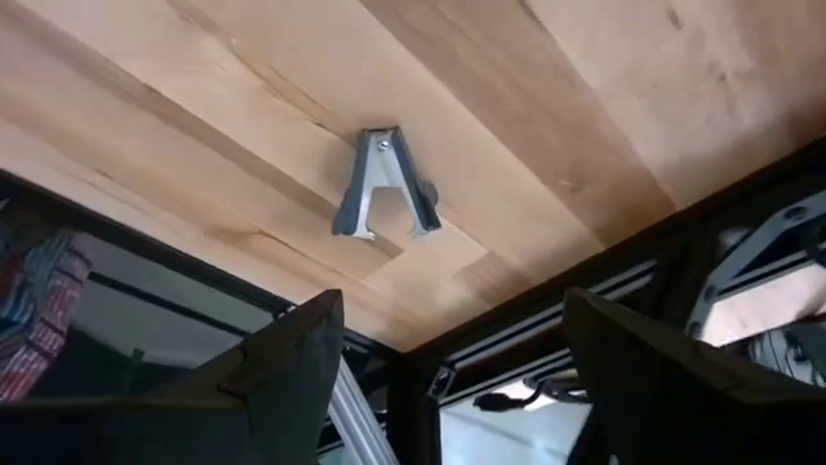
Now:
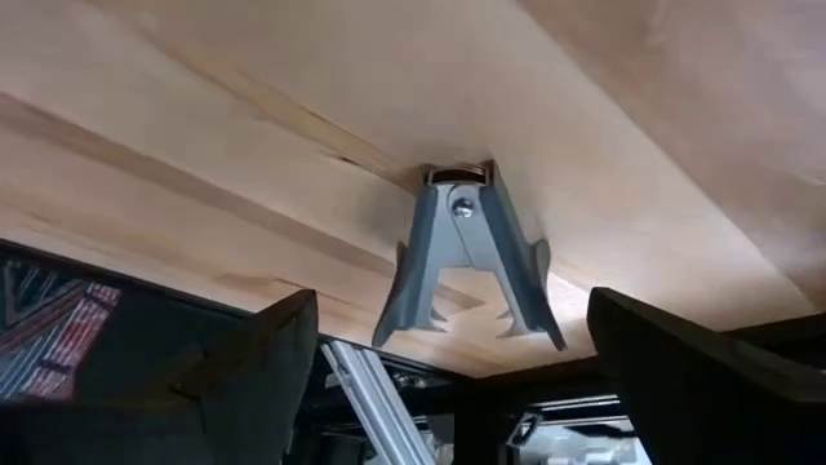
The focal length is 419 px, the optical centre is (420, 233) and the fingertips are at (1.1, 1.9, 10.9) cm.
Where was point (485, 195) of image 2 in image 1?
[394, 139]
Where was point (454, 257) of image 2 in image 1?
[379, 181]
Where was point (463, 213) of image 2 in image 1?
[383, 150]
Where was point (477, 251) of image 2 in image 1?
[392, 177]
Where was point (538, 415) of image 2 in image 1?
[451, 368]
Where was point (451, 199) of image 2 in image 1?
[376, 142]
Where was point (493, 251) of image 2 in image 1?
[402, 179]
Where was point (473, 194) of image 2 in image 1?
[388, 139]
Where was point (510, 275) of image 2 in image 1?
[412, 197]
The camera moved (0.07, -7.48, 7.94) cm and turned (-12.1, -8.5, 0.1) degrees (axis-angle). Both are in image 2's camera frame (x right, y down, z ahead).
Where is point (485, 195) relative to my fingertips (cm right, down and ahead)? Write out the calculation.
Match in image 1: (394, 139)
Lens distortion: small
Corrected for the turn = (394, 139) rotated by (12.1, 8.5, -0.1) degrees = (457, 39)
Disparity in y = 39 - 195 = -156 px
Pixels from centre = 39 - 233 = -194 px
Depth = (focal length * move down - pixels from centre * move ahead) / disparity = (419 * (-7.48) - (-194) * 7.94) / (-156) = (-3134.12 - (-1540.36)) / (-156) = -1593.76 / (-156) = 10.2 cm
Right of the camera = (x - centre x) * depth / focal length = (485 - 420) * 10.2 / 419 = 1.6 cm
Down from the camera = (y - centre y) * depth / focal length = (195 - 233) * 10.2 / 419 = -0.9 cm
From the fingertips = (right, down, depth) - fingertips = (1.6, -0.9, 10.2) - (1.1, 1.9, 10.9) = (0.5, -2.8, -0.7) cm
Is that point where the fingertips would close? no
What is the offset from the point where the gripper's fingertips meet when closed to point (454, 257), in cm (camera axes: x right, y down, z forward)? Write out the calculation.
Match in image 1: (379, 181)
Lens distortion: small
Corrected for the turn = (379, 181) rotated by (12.1, 8.5, -0.1) degrees = (441, 88)
Disparity in y = 88 - 257 = -169 px
Pixels from centre = 88 - 233 = -145 px
Depth = (focal length * move down - pixels from centre * move ahead) / disparity = (419 * (-7.48) - (-145) * 7.94) / (-169) = (-3134.12 - (-1151.3)) / (-169) = -1982.82 / (-169) = 11.7 cm
Right of the camera = (x - centre x) * depth / focal length = (454 - 420) * 11.7 / 419 = 0.9 cm
Down from the camera = (y - centre y) * depth / focal length = (257 - 233) * 11.7 / 419 = 0.7 cm
From the fingertips = (right, down, depth) - fingertips = (0.9, 0.7, 11.7) - (1.1, 1.9, 10.9) = (-0.2, -1.2, 0.8) cm
Is that point where the fingertips would close? maybe
